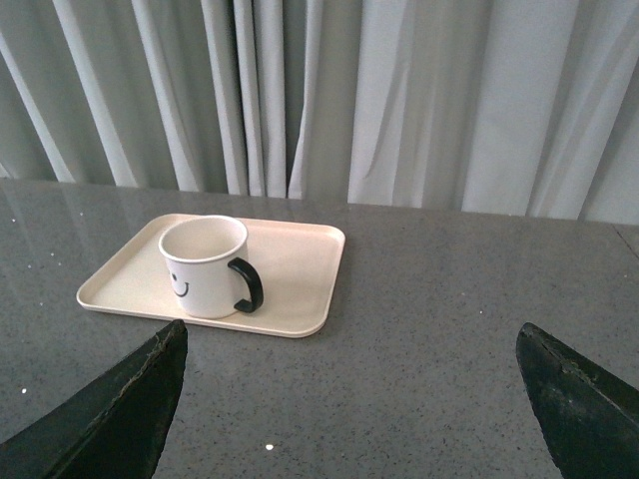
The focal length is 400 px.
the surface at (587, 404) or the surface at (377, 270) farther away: the surface at (377, 270)
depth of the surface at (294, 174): 0.679m
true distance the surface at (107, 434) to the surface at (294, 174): 0.631m
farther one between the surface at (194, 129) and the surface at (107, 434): the surface at (194, 129)
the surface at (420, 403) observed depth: 0.354m
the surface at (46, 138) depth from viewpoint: 0.737m
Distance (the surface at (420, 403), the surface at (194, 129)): 0.573m
